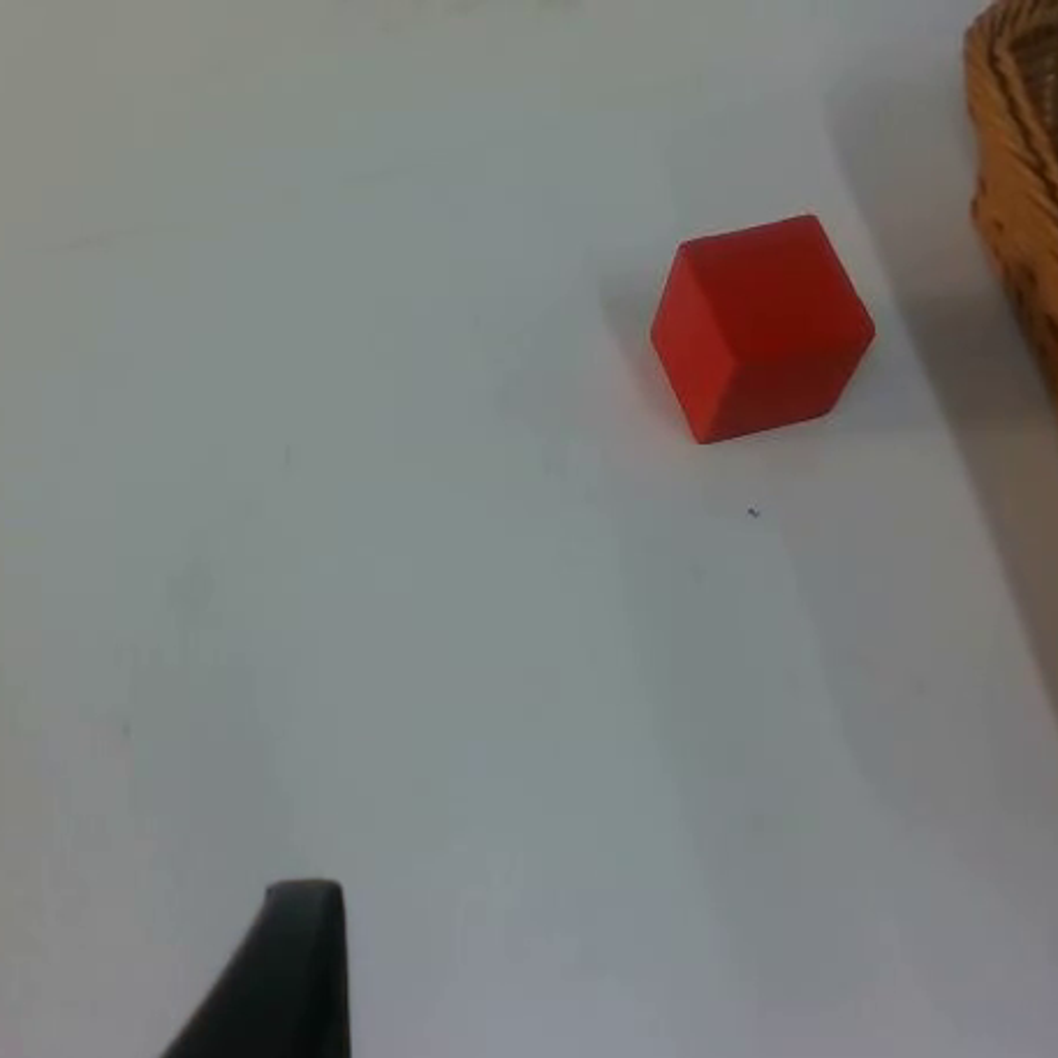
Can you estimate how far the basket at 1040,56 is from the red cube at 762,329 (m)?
They're about 0.156 meters apart.
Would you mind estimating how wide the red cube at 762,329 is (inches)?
Roughly 2.7 inches.
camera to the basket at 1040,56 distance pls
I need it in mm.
That's 487 millimeters.
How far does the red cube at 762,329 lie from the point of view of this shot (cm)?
The depth is 43.7 centimeters.
